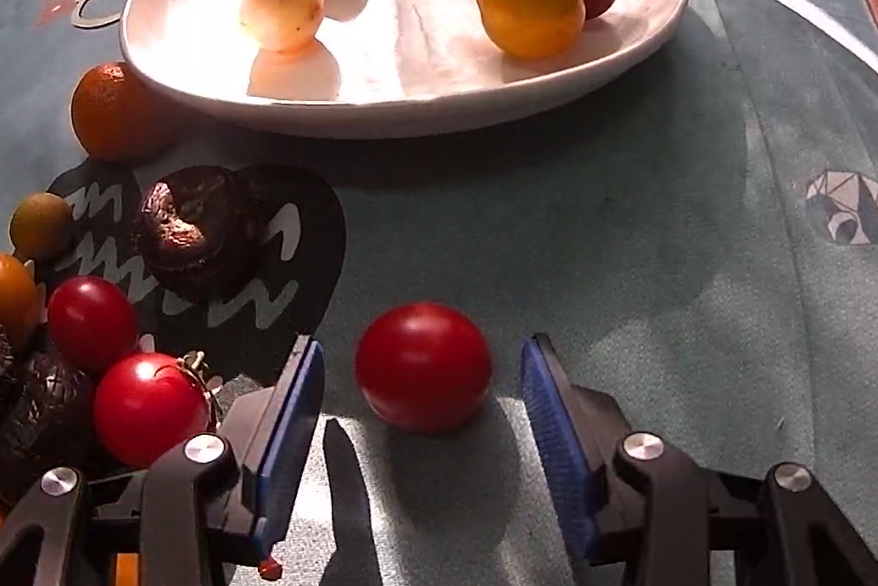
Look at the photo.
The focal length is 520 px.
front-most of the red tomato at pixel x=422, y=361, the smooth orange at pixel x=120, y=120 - The red tomato.
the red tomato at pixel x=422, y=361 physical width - 0.03 m.
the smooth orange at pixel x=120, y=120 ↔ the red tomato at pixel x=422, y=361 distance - 0.14 m.
